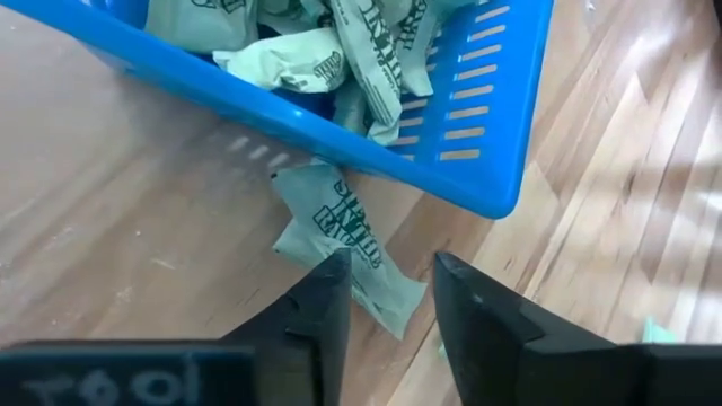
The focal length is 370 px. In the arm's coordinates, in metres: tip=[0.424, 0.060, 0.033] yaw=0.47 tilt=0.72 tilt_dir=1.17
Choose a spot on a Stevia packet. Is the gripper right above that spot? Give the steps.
Stevia packet: at (343, 230)
Going straight down, the gripper lands at: (356, 265)
Error right in the image ≈ -0.004 m
Error up in the image ≈ 0.011 m
Image right, in the arm's axes = (cos(yaw), sin(yaw)) = (cos(0.47), sin(0.47)) = (0.892, 0.453)
Image up, in the arm's axes = (-sin(yaw), cos(yaw)) = (-0.453, 0.892)
Move = error right × image right + error up × image up = -0.004 × (0.892, 0.453) + 0.011 × (-0.453, 0.892) = (-0.009, 0.008) m
Goal = tip + move = (0.424, 0.060) + (-0.009, 0.008) = (0.415, 0.068) m
Distance to move = √((-0.009)² + 0.008²) = 0.012 m
Lined up (within 0.02 m)? 0.012 < 0.02, so yes
